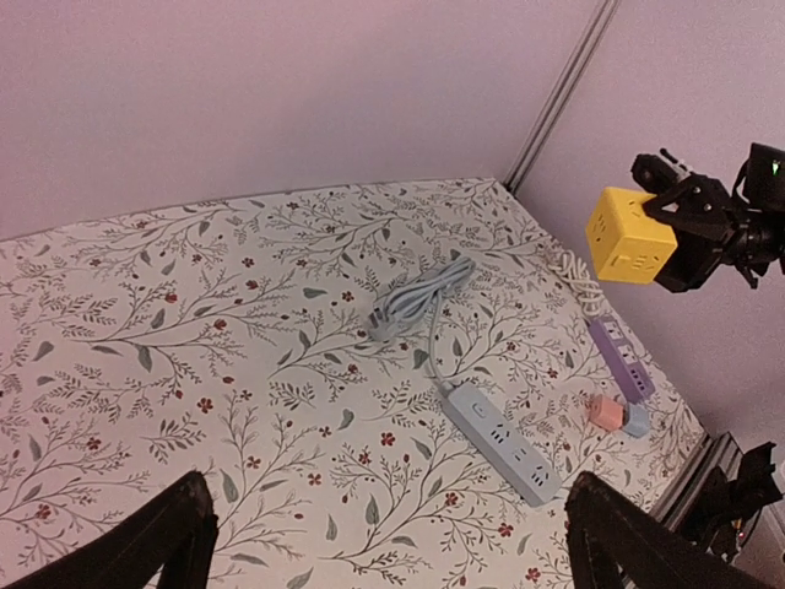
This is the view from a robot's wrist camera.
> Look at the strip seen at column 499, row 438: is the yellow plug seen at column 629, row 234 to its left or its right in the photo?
Right
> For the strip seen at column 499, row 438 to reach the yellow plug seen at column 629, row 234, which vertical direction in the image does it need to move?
Up
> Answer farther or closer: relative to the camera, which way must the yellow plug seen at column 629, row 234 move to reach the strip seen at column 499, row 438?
Farther
